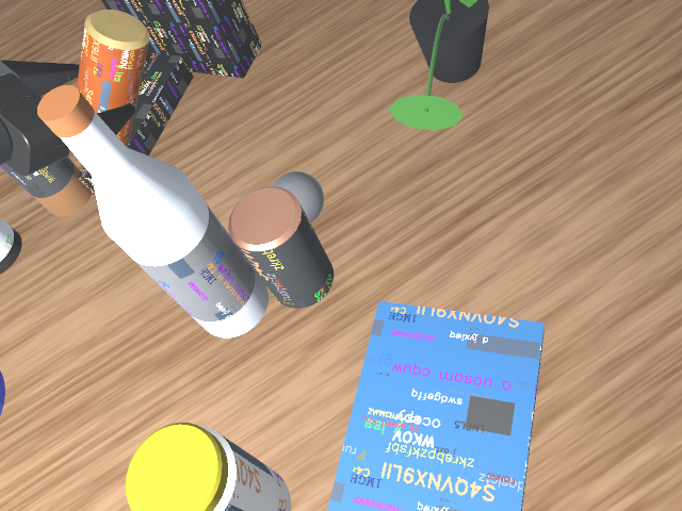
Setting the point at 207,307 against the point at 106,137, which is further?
the point at 207,307

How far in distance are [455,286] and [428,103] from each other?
0.172 m

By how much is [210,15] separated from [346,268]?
1.105 ft

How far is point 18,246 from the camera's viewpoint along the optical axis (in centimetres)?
78.5

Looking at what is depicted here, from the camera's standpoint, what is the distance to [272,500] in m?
0.517

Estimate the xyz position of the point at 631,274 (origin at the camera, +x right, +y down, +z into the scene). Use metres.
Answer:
(0.259, 0.017, 0.595)

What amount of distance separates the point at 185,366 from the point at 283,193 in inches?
8.23

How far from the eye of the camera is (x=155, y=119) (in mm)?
811

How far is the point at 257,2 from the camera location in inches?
35.83

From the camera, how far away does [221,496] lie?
1.448 feet

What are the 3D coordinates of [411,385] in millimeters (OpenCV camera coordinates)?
(60, 111, 567)

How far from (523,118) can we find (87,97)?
1.424ft

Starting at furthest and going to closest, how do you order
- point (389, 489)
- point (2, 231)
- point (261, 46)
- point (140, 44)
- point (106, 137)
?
point (261, 46) > point (2, 231) > point (140, 44) > point (389, 489) > point (106, 137)

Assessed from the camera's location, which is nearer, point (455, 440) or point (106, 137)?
point (106, 137)

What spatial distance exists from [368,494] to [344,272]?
22.1 centimetres

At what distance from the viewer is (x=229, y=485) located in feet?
1.474

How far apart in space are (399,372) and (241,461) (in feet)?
0.543

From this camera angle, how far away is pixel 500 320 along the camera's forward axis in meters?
0.577

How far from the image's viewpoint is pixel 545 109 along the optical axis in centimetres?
70.7

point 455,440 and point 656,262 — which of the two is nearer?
point 455,440

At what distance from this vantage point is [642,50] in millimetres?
715

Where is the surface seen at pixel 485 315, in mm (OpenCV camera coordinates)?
(126, 53, 583)

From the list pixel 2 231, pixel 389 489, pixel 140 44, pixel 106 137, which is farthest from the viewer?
pixel 2 231
